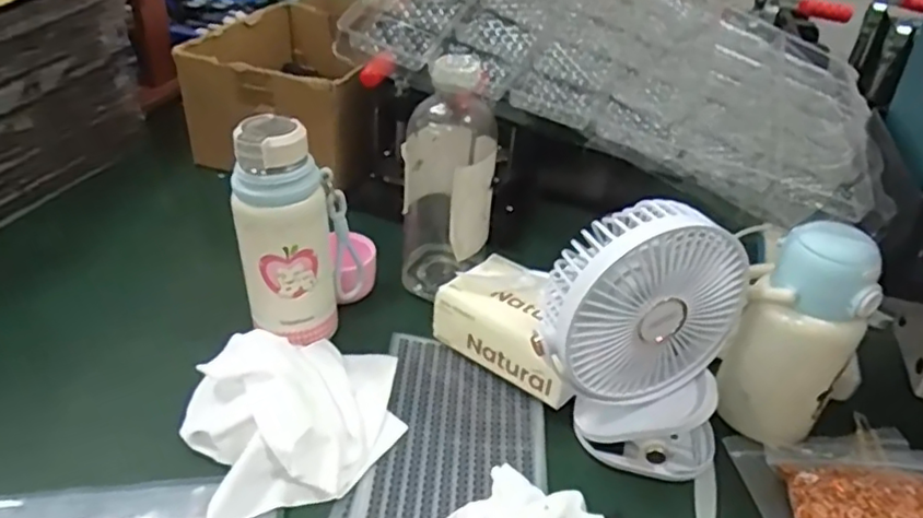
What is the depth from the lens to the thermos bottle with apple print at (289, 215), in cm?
57.0
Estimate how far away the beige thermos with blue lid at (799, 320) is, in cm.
52.9
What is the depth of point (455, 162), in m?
0.59
